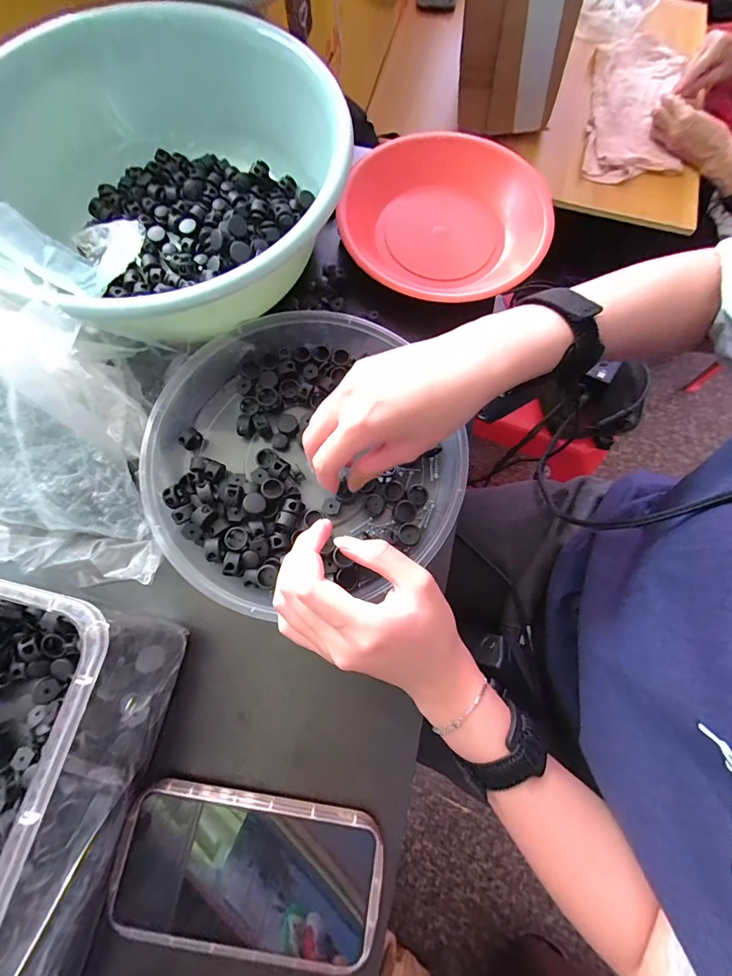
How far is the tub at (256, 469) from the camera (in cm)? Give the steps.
Opposite edges: (138, 467), (468, 467)
Real span ~ 25.9 cm
Span in pixels = 468 - 138 = 330 px
Focal length ~ 400 px
Distance from the camera = focal length * real span / span in pixels = 400 * 25.9 / 330 = 31.4 cm
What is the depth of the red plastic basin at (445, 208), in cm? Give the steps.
Opposite edges: (336, 221), (555, 221)
Real span ~ 20.6 cm
Span in pixels = 555 - 336 = 219 px
Distance from the camera = focal length * real span / span in pixels = 400 * 20.6 / 219 = 37.6 cm
